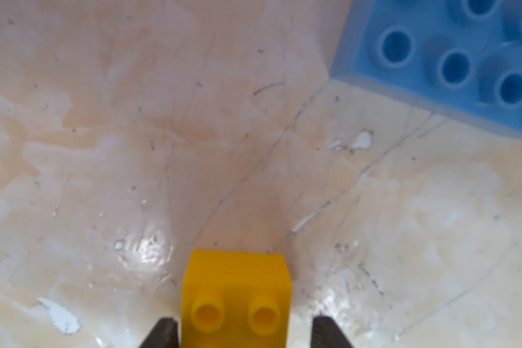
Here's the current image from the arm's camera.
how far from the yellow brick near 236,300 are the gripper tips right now ~1.5cm.
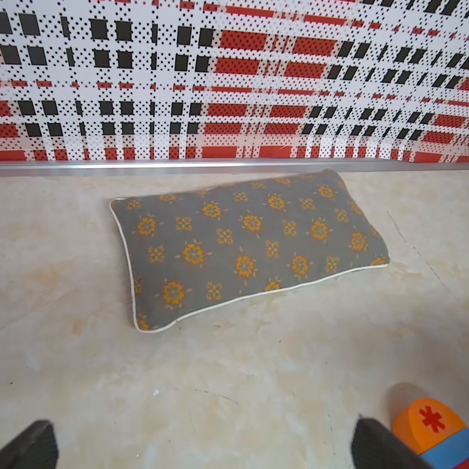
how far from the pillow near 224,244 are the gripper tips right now ~28.4cm.
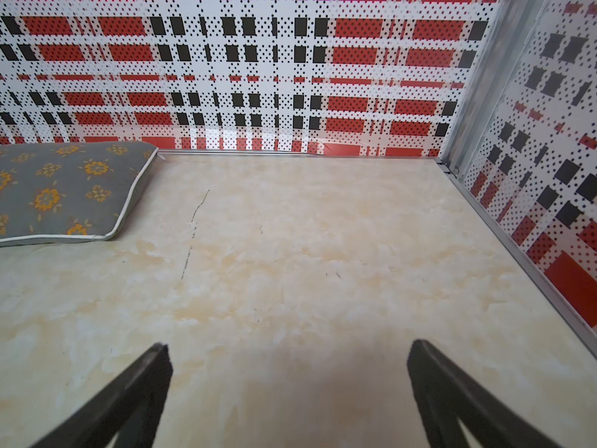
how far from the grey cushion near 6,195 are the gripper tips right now ~35.3cm.
